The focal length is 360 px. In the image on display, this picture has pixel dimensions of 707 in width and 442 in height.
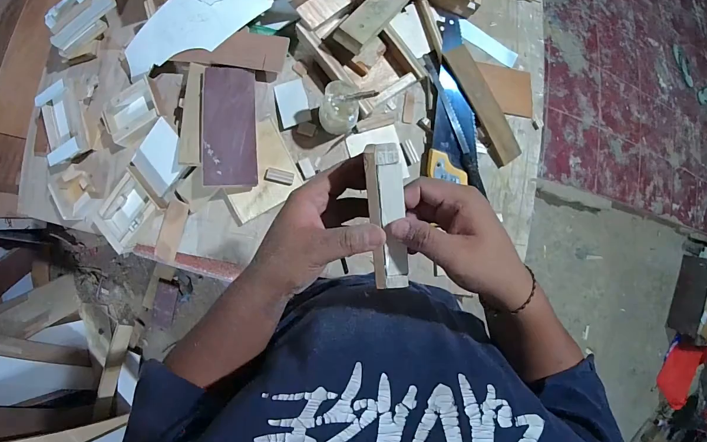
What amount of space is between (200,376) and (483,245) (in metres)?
0.299

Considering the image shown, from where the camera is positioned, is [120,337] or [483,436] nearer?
[483,436]

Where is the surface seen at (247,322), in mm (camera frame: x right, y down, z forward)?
(-97, 93, 312)

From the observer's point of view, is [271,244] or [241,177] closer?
[271,244]

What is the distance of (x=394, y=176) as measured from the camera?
274 millimetres

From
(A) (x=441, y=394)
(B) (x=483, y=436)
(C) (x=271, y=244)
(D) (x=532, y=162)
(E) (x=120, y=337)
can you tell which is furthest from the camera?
(E) (x=120, y=337)

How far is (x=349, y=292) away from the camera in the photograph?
1.343ft

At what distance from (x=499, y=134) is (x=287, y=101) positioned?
404mm

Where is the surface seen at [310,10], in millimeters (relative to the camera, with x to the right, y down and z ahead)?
(-76, -366, 554)

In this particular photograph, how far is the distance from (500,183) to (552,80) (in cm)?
97.1

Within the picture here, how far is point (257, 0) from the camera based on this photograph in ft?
1.809

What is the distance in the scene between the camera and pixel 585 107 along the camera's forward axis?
131.9cm

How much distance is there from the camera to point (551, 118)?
1293mm

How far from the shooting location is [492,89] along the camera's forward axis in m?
0.635

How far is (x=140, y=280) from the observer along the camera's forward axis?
1319 millimetres

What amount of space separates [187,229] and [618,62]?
1.950 metres

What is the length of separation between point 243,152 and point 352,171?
31.7 centimetres

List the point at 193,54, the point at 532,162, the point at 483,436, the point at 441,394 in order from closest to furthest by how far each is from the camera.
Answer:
the point at 483,436 → the point at 441,394 → the point at 193,54 → the point at 532,162

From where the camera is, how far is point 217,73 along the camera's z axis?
1.856ft

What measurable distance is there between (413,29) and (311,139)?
0.955ft

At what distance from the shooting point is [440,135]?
0.632 metres

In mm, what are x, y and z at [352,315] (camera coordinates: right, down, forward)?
(-1, 94, 353)

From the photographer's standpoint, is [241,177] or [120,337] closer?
[241,177]
